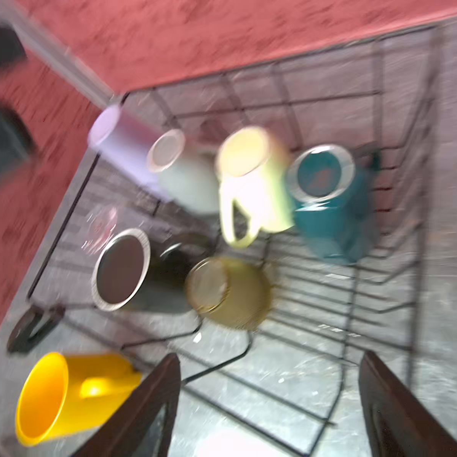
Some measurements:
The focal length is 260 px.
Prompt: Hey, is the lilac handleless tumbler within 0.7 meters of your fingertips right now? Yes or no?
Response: yes

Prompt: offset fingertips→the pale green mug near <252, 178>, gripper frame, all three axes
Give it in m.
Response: 0.015 meters left / 0.016 meters up / 0.170 meters forward

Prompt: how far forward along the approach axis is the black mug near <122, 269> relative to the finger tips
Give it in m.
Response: ~0.159 meters

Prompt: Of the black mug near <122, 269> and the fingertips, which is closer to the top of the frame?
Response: the black mug near <122, 269>

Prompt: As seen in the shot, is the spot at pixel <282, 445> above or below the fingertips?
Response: below

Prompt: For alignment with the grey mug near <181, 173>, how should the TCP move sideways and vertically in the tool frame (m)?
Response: 0.102 meters left / 0.003 meters up

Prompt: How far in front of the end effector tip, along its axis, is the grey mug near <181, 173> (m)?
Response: ~0.231 meters

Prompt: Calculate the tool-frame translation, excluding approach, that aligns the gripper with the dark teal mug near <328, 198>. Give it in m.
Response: 0.044 meters right / 0.019 meters up

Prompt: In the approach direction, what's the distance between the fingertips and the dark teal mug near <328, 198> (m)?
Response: ~0.114 meters

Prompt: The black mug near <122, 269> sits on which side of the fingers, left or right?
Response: left

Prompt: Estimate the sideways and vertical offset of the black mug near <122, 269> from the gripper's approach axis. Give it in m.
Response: 0.154 meters left / 0.074 meters down

